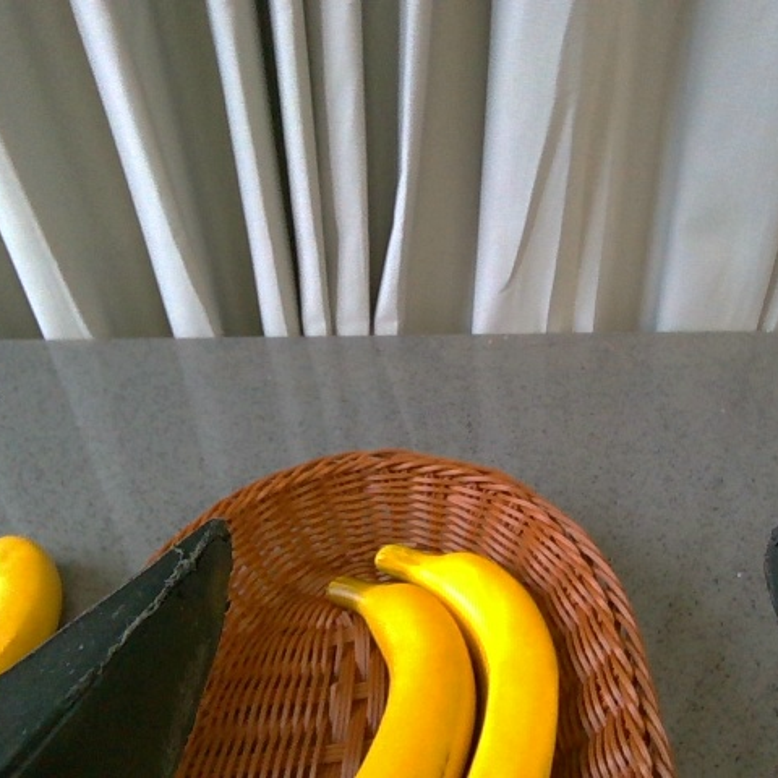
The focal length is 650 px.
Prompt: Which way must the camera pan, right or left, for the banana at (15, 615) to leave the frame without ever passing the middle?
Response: right

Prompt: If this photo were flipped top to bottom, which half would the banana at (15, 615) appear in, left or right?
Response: left

